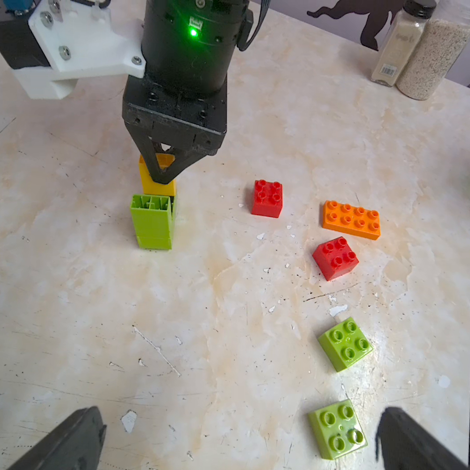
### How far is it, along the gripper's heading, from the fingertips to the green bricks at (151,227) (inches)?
7.5

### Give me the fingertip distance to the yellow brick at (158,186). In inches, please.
9.5

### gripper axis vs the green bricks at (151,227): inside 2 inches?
No

